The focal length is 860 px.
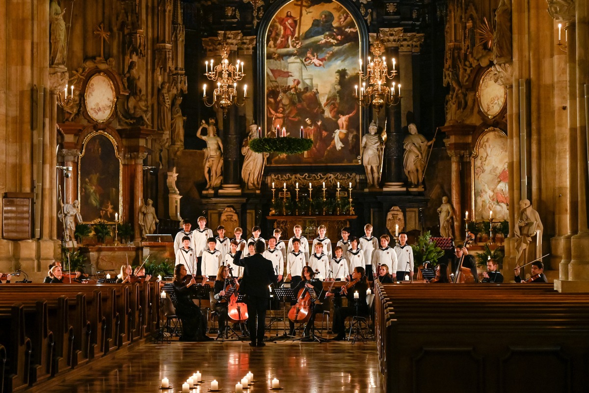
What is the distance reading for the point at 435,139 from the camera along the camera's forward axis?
2861 centimetres

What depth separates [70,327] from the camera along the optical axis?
31.9 feet

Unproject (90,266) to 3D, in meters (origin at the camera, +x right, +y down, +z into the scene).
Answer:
(-5.23, 1.78, 21.94)

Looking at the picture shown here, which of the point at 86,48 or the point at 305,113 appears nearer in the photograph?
the point at 86,48

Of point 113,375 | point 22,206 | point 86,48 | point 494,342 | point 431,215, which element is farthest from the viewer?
point 431,215

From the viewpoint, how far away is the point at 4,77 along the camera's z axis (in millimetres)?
16812

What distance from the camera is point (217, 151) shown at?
2875cm

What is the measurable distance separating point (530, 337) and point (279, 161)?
73.0ft

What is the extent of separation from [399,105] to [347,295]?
1493cm

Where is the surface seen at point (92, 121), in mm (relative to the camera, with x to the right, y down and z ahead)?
(-5536, -2052, 23484)

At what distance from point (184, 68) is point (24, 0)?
12919 millimetres

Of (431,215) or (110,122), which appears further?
(431,215)

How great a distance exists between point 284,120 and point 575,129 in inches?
685

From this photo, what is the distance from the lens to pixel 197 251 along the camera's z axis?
19672 mm

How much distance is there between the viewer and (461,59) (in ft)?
81.7

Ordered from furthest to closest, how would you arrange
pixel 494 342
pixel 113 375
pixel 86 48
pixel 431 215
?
pixel 431 215, pixel 86 48, pixel 113 375, pixel 494 342

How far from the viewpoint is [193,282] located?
14406 mm

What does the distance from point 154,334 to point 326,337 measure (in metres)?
2.93

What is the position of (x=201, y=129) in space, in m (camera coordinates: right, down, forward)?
(-3.18, -2.30, 29.42)

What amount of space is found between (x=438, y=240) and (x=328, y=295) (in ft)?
23.5

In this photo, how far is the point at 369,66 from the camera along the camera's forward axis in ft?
72.0

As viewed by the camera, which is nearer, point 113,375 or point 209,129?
point 113,375

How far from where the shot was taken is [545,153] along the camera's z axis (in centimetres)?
1733
